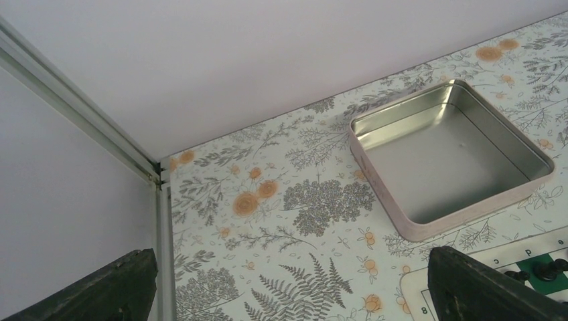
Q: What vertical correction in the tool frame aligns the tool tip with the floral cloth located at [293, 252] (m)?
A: 0.206 meters down
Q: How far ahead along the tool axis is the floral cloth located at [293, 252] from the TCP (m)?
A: 0.228 meters
